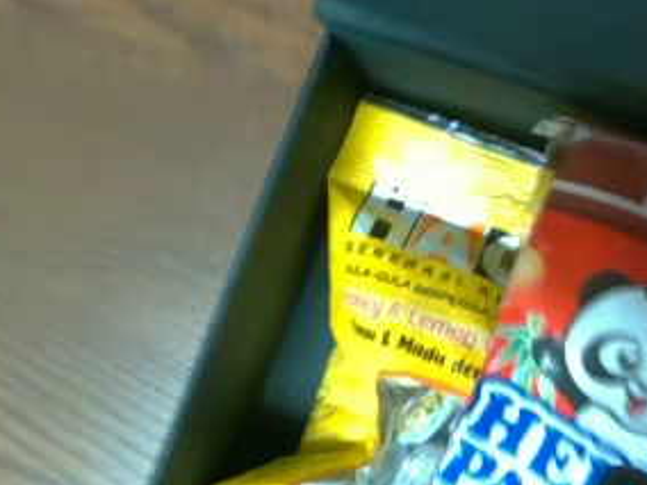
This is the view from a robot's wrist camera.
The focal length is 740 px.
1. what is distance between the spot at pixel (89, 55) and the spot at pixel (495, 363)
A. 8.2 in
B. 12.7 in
A. 8.2 in
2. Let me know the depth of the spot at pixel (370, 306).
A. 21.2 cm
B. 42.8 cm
A. 21.2 cm
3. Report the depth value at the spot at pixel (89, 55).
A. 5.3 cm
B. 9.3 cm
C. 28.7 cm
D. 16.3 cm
C. 28.7 cm
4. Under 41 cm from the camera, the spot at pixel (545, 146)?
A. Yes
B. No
A. Yes
